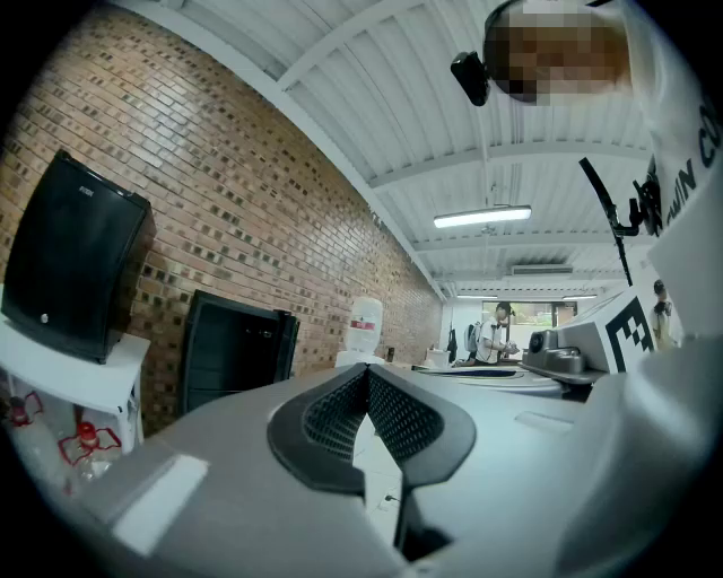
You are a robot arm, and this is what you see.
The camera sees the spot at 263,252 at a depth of 933 millimeters.
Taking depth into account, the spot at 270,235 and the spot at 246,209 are 211 millimeters apart.
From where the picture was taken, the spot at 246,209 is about 825 millimeters away.
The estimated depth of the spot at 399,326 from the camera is 2612 millimeters.
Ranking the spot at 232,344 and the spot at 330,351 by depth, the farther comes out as the spot at 330,351.
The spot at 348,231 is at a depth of 1589 millimeters.
